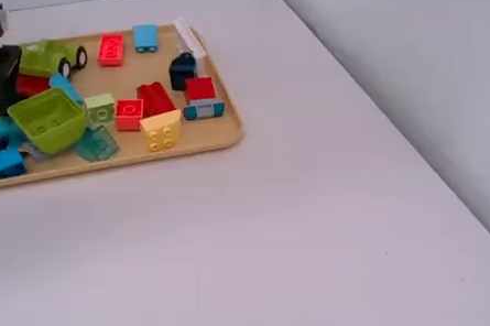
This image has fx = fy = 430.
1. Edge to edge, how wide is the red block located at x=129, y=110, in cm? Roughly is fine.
Looks like 3 cm.
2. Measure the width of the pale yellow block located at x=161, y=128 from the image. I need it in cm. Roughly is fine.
4 cm or so.
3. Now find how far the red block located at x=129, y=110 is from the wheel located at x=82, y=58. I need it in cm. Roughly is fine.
About 14 cm.
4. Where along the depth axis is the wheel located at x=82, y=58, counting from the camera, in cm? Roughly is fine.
I'd estimate 58 cm.
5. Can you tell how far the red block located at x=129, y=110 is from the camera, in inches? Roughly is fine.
20 in.
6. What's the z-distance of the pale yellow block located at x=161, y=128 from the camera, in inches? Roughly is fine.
Estimated at 18 in.
